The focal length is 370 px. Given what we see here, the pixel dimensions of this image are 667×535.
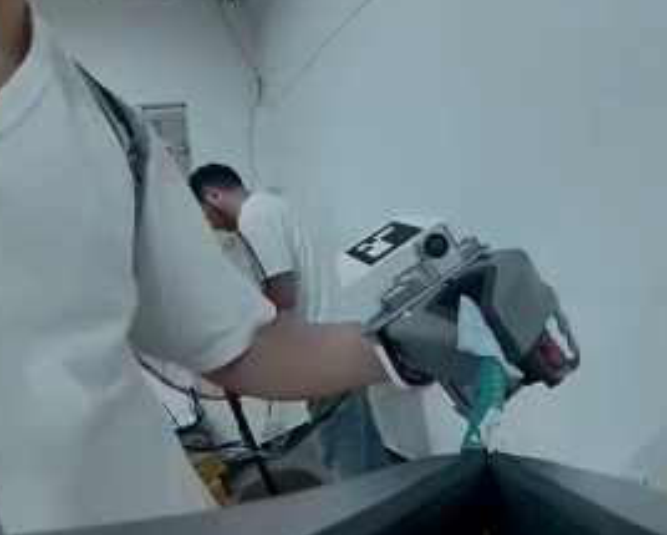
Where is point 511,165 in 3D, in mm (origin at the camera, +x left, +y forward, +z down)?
(-463, 916, -285)

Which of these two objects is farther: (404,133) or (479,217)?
(404,133)

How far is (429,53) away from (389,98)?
25.5cm

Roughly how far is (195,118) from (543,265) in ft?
7.542

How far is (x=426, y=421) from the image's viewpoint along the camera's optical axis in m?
1.631

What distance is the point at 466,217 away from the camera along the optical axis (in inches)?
43.59

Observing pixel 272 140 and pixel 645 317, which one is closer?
pixel 645 317

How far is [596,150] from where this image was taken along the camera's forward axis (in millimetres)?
685

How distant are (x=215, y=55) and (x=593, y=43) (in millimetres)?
2425

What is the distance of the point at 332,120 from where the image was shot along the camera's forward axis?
1.754 meters

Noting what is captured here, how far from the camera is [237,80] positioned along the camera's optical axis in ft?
8.190

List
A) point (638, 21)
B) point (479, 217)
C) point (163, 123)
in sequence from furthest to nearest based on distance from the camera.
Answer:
point (163, 123)
point (479, 217)
point (638, 21)

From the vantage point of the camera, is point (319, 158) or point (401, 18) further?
point (319, 158)

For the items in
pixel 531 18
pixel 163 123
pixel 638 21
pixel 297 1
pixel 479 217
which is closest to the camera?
pixel 638 21

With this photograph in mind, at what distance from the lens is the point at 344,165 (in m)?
1.720

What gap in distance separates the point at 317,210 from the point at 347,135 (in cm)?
51.1

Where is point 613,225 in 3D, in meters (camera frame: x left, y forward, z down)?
(-0.617, 0.680, -0.102)

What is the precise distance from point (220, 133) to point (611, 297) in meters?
2.425

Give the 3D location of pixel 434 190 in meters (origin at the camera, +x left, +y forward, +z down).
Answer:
(-0.323, 1.217, -0.261)

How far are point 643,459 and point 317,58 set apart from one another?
2101 millimetres

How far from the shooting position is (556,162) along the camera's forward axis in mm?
789

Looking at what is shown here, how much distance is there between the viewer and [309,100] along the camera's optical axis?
1924 millimetres

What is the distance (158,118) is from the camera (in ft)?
7.670
